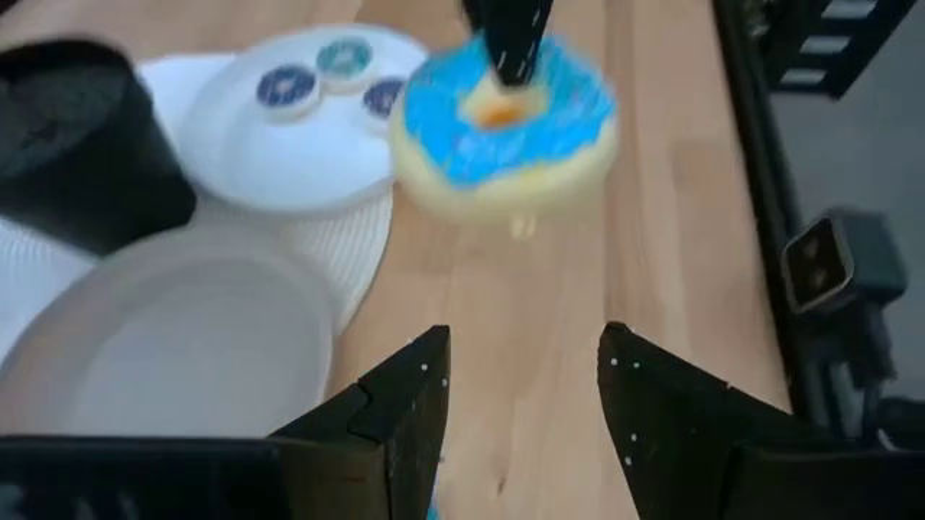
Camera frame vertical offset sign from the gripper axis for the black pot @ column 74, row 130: Up.
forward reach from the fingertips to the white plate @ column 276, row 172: 25 cm.
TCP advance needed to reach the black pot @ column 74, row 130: 17 cm.
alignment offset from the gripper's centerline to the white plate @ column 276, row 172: 15 cm left, then 0 cm up.
